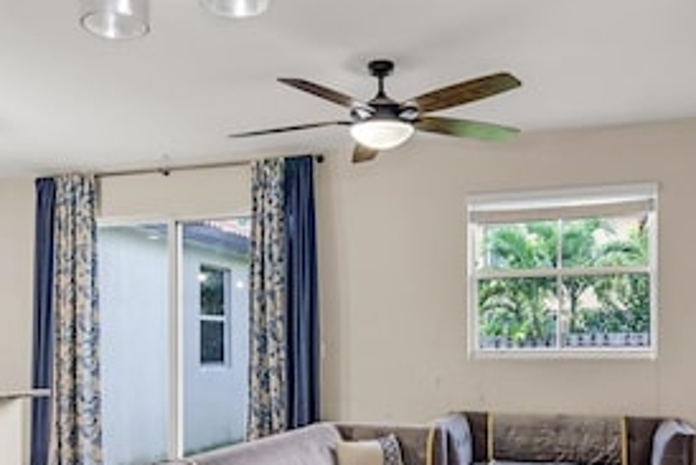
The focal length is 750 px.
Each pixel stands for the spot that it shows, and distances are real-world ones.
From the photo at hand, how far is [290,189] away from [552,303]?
2.36 m

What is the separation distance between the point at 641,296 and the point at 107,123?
4204 mm

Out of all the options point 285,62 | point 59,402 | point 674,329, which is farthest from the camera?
point 59,402

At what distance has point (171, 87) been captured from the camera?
16.3ft

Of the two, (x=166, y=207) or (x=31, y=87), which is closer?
(x=31, y=87)

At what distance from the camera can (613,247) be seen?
5.77m

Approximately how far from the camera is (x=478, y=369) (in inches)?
230

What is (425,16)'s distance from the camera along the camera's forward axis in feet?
12.7

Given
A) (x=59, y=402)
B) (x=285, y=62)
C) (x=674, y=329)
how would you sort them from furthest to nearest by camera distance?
(x=59, y=402)
(x=674, y=329)
(x=285, y=62)

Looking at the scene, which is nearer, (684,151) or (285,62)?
(285,62)

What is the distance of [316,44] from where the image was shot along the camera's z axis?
4.24 metres

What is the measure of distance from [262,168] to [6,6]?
2939 millimetres

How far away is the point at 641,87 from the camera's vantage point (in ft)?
16.2

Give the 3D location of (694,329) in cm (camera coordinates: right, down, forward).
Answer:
(254, 72, 540)

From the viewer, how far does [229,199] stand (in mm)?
6798

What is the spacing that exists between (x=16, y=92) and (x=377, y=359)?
3.27 metres

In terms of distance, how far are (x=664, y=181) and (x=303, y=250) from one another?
285 cm

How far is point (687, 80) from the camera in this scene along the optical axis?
480 centimetres

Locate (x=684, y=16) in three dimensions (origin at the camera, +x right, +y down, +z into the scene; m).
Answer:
(1.68, -1.05, 3.90)

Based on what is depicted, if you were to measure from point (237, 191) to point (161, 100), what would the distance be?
1652 millimetres

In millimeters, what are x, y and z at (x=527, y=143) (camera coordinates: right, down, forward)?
(1399, -663, 5980)

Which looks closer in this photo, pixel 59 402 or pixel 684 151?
pixel 684 151

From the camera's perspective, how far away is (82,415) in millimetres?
6779
